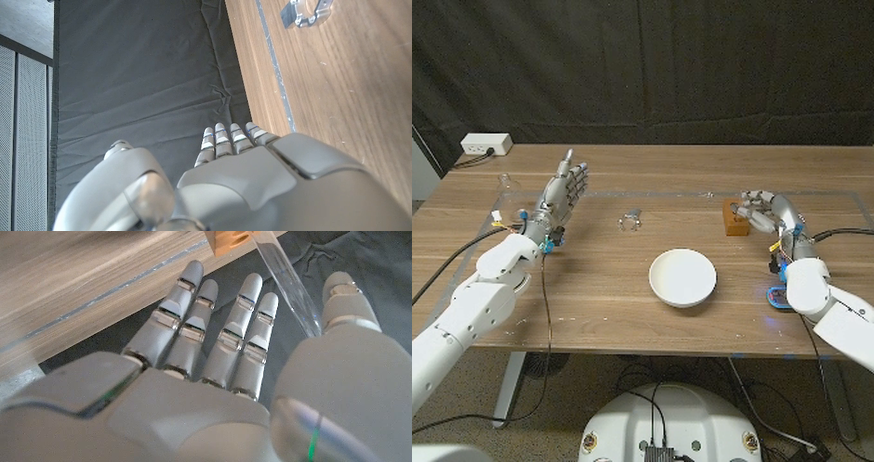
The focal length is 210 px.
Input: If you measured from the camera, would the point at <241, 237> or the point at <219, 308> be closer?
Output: point at <241, 237>
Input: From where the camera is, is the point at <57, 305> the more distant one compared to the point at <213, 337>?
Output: nope
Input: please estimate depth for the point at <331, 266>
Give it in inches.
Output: 20.2
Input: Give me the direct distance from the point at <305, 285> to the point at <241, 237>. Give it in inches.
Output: 16.6
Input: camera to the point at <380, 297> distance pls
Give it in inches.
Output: 20.4
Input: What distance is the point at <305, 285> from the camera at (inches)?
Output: 20.8
